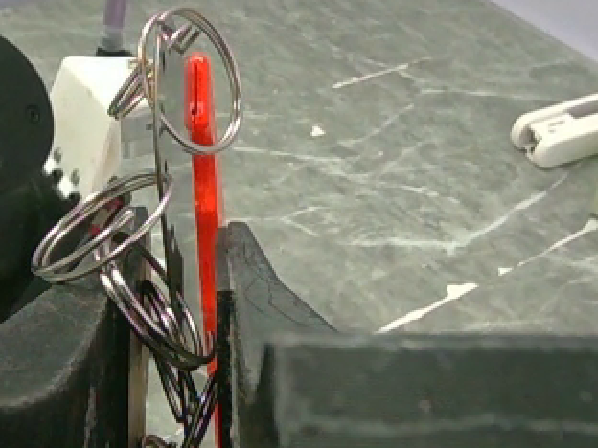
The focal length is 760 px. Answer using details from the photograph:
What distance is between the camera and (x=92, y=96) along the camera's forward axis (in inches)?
12.43

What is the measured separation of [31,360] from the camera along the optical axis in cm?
7.8

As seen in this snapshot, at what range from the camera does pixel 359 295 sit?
47.9cm

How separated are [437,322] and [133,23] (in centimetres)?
42.2

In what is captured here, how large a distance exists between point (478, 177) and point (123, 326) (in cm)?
49.6

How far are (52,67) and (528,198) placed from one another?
1.336 ft

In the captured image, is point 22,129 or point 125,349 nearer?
point 125,349

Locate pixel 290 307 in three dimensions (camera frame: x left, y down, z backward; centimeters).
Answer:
(0.1, 1.0, -9.8)

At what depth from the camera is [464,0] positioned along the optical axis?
772mm

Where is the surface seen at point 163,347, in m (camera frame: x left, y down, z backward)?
(0.020, 0.018, -0.112)

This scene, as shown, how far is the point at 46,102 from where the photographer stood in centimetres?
25.3

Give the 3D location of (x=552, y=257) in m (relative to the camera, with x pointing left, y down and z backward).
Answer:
(-0.163, 0.020, -0.513)

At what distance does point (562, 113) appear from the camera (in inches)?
22.95

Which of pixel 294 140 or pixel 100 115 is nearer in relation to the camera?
pixel 100 115

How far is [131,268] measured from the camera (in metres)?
0.113

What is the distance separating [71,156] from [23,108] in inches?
3.36

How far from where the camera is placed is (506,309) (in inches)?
18.84

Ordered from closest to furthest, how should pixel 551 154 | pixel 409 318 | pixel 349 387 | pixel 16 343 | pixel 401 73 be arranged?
pixel 349 387 < pixel 16 343 < pixel 409 318 < pixel 551 154 < pixel 401 73

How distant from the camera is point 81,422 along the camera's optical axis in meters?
0.065

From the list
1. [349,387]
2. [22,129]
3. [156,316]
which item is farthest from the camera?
[22,129]

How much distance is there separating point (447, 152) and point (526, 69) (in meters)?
0.154

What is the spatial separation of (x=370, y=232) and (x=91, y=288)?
0.423 meters
